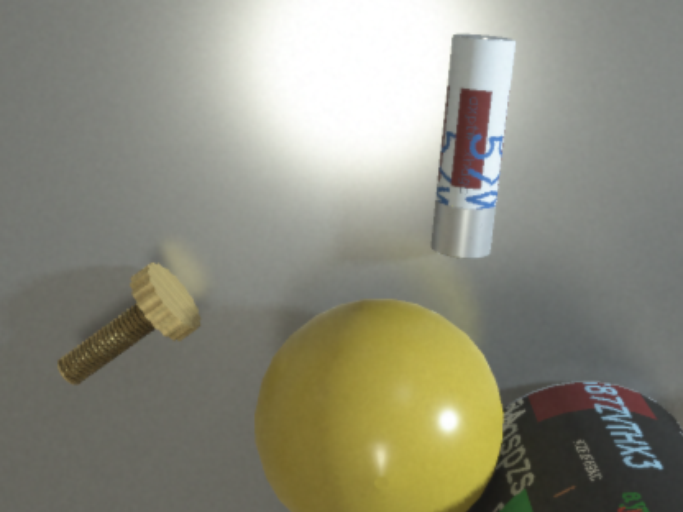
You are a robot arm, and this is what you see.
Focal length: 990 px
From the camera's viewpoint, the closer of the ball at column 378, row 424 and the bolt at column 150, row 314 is the ball.
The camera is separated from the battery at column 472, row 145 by 22.2 cm.
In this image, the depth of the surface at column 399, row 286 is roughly 24.6 cm.
